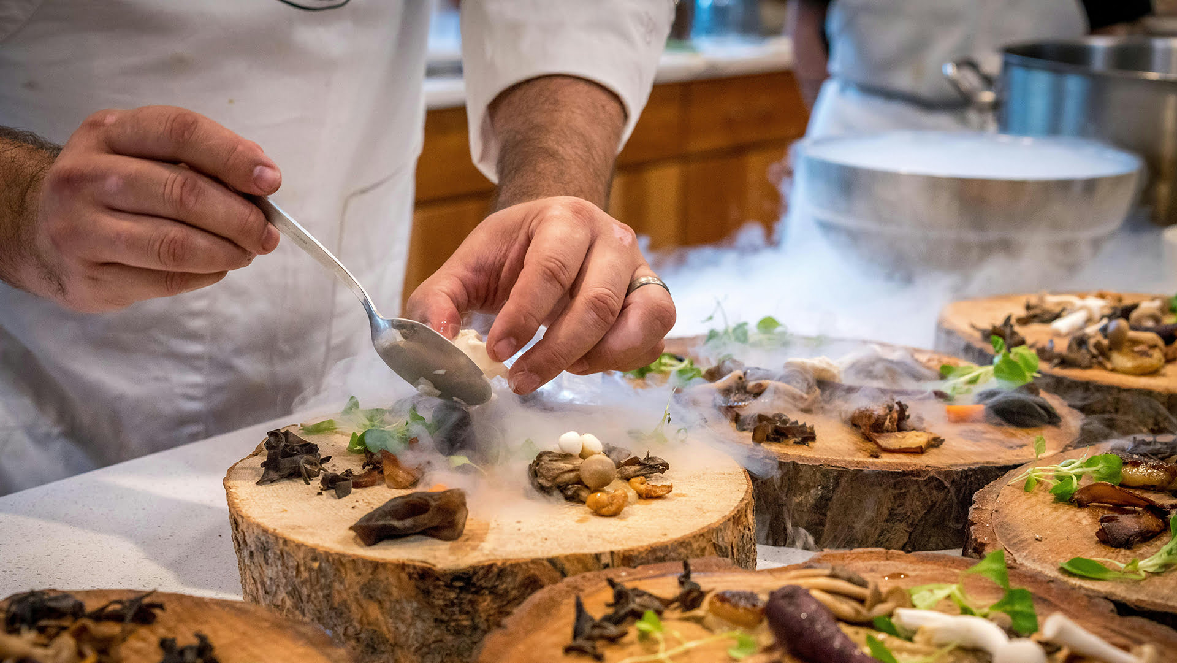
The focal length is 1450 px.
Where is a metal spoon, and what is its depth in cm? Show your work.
Position in the image: (395, 332)
Opposite edges: (249, 195), (482, 403)
Apparent size = sqrt((482 - 249)^2 + (403 - 195)^2) = 312 px
Real size ≈ 18.7 cm
Distance = focal length * real size / apparent size = 1450 * 18.7 / 312 = 86.9 cm
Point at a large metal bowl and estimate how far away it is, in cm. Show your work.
Position in the image: (963, 197)
Opposite edges: (796, 194), (1135, 197)
Apparent size = sqrt((1135 - 796)^2 + (197 - 194)^2) = 339 px
Real size ≈ 28.1 cm
Distance = focal length * real size / apparent size = 1450 * 28.1 / 339 = 120.2 cm
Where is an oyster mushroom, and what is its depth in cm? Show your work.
Position in the image: (415, 517)
Opposite edges: (351, 528), (465, 509)
Apparent size = sqrt((465 - 351)^2 + (528 - 509)^2) = 116 px
Real size ≈ 6.1 cm
Distance = focal length * real size / apparent size = 1450 * 6.1 / 116 = 76.2 cm
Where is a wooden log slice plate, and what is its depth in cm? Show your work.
Position in the image: (886, 481)
Opposite edges: (756, 495), (1077, 435)
Apparent size = sqrt((1077 - 756)^2 + (495 - 435)^2) = 327 px
Real size ≈ 20.3 cm
Distance = focal length * real size / apparent size = 1450 * 20.3 / 327 = 90.0 cm
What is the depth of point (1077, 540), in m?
0.798
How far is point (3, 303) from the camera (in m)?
1.025
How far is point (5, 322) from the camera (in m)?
1.036
